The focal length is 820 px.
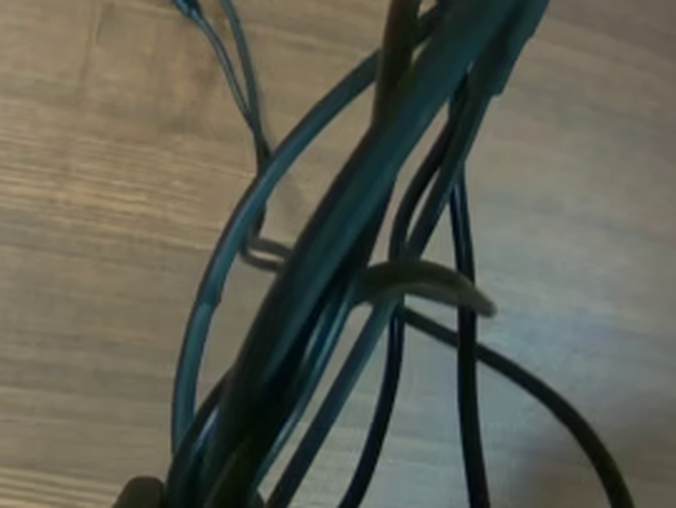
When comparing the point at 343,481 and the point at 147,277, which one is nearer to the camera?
the point at 147,277

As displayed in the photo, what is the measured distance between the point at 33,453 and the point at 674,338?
0.366 meters

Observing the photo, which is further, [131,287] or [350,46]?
[350,46]

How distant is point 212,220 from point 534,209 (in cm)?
17.9

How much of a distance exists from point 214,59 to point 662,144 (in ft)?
0.858

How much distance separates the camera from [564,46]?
1.494 ft

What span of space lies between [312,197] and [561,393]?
0.617ft

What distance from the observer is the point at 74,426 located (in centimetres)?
37.7

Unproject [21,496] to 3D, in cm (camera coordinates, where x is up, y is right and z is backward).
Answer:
(-11.6, -15.1, -37.2)

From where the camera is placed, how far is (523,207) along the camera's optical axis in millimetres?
459

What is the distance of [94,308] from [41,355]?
0.033m

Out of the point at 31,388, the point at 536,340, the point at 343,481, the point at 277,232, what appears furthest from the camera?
the point at 536,340

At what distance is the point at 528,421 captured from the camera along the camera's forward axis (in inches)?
18.88

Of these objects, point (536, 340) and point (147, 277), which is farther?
point (536, 340)

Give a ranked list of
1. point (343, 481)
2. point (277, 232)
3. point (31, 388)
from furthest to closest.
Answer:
1. point (343, 481)
2. point (277, 232)
3. point (31, 388)

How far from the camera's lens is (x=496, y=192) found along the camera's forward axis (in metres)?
0.451

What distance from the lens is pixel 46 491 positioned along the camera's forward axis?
37.6 cm

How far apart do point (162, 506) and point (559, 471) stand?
44.3 cm

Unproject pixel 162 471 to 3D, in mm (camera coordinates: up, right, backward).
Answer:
(-108, -88, -397)

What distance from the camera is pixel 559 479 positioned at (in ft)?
1.617

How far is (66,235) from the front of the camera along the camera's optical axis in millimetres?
364

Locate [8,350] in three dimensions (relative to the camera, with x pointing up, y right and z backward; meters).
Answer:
(-0.045, -0.152, -0.360)

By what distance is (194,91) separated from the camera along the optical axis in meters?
0.379
